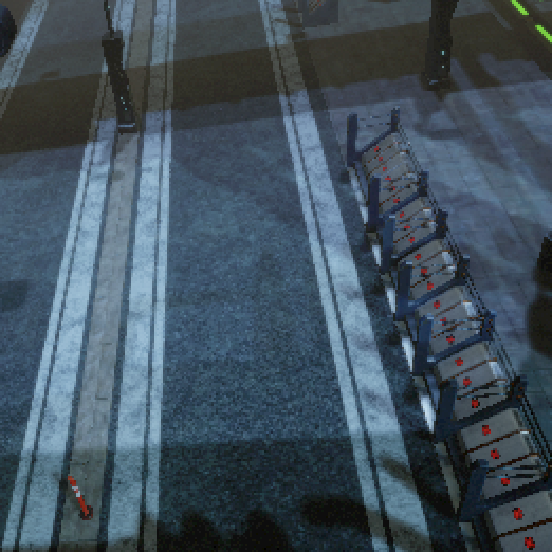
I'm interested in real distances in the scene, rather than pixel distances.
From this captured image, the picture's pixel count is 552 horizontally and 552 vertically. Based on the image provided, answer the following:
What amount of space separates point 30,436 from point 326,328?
527 centimetres

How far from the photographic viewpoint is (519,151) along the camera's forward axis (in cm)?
1554

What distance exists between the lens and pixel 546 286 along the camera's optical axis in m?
12.5

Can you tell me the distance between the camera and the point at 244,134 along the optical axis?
55.4ft

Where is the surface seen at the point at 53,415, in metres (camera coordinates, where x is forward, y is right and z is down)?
(10.62, -3.66, 2.32)

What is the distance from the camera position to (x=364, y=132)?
16.6 m

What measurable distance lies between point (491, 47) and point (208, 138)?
779 centimetres

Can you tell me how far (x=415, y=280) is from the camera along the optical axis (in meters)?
12.1

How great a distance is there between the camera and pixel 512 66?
1831cm

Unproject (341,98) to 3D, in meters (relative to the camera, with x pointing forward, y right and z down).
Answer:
(17.83, 1.47, -4.42)

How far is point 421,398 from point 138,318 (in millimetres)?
4982

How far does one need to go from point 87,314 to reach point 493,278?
23.6ft

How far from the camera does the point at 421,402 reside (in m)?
10.7

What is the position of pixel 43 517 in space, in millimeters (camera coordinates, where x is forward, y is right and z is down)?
(9261, -3368, 3517)

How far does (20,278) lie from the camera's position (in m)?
13.3

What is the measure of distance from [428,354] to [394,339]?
3.39ft

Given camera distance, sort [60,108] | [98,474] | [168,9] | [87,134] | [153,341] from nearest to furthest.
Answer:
1. [98,474]
2. [153,341]
3. [87,134]
4. [60,108]
5. [168,9]

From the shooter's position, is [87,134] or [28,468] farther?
[87,134]

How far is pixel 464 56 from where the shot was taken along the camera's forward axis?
62.2ft

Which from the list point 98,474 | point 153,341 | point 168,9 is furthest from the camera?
point 168,9

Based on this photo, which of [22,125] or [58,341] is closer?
[58,341]

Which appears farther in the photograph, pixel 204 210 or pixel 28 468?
pixel 204 210

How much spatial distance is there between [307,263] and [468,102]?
21.8 ft
